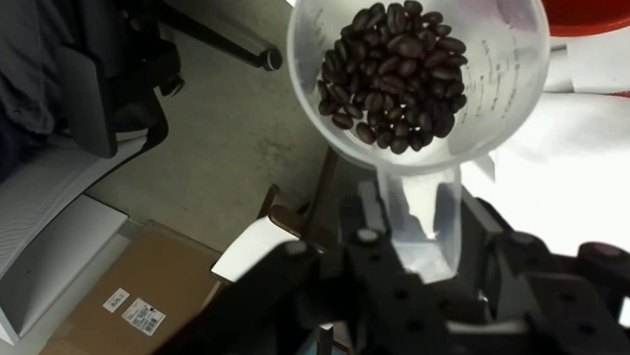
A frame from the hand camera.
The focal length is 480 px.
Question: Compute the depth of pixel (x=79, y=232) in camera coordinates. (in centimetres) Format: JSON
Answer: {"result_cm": 255.1}

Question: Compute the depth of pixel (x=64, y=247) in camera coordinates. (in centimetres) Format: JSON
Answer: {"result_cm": 249.0}

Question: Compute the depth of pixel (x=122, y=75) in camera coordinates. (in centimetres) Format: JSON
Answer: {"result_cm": 80.9}

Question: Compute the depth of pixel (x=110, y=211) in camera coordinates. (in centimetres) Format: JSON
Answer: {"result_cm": 265.9}

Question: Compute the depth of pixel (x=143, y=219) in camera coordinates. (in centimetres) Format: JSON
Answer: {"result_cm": 267.1}

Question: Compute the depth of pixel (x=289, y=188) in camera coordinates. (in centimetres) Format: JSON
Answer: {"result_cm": 199.8}

